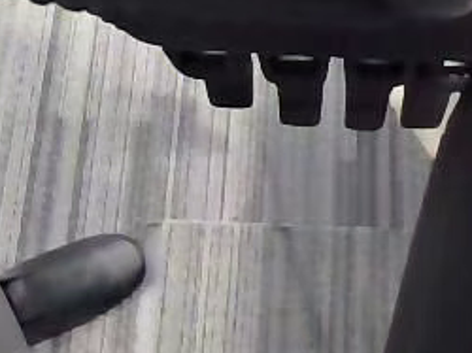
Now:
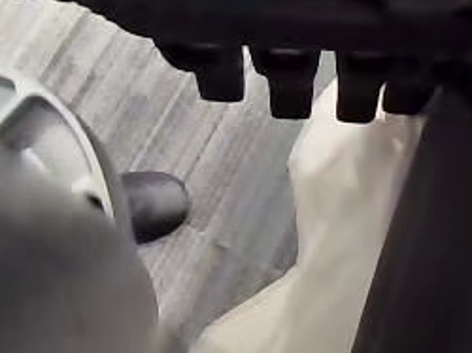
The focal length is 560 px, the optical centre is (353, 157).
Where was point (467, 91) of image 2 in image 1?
on the gripper
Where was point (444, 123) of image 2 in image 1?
on the gripper
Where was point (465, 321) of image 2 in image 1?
on the gripper
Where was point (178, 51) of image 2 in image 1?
on the gripper
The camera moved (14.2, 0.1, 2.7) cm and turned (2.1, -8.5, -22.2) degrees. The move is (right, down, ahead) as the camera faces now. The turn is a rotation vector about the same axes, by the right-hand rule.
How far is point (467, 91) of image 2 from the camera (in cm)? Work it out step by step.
Same point in image 1: it moves with the camera, so can't triangulate
Depth ≈ 6.7 cm
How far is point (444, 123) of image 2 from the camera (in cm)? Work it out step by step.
Same point in image 1: it moves with the camera, so can't triangulate
Depth ≈ 7.0 cm
